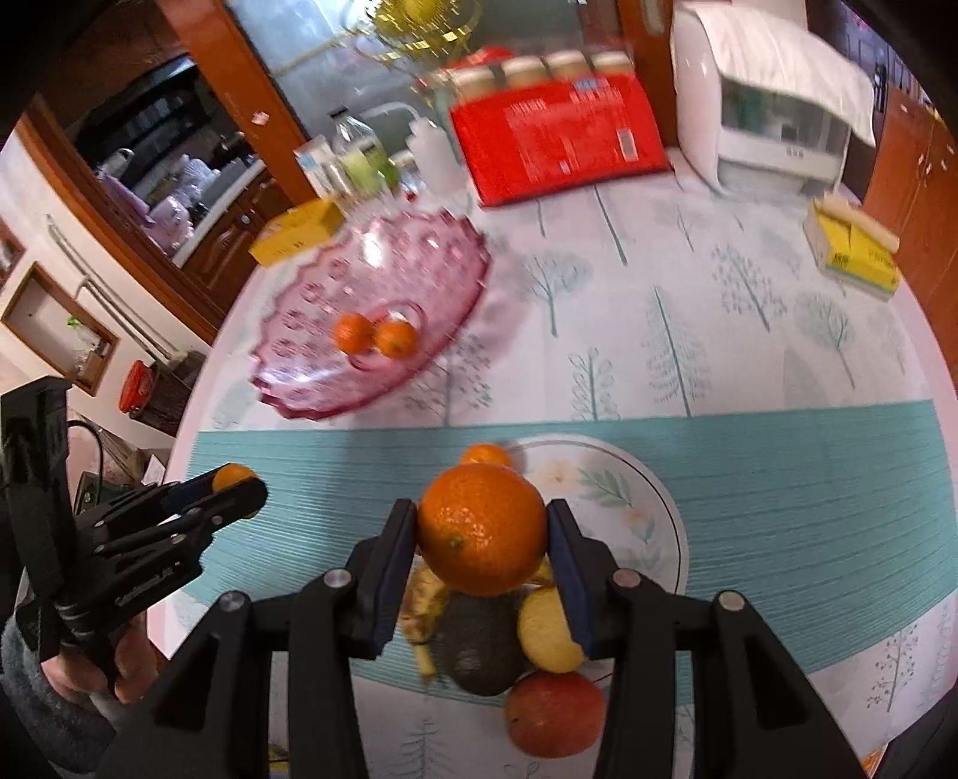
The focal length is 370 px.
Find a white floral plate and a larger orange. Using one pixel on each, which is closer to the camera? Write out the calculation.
White floral plate: at (630, 497), depth ≈ 25.4 cm
Larger orange: at (482, 527), depth ≈ 10.2 cm
Compare the depths: 10.2 < 25.4
Closer to the camera: larger orange
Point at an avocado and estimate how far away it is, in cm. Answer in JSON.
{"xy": [480, 646], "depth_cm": 19.3}
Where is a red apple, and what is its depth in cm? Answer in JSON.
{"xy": [554, 712], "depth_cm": 15.6}
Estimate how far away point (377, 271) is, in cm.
41.7
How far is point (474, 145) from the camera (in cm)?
37.7
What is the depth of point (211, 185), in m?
1.025
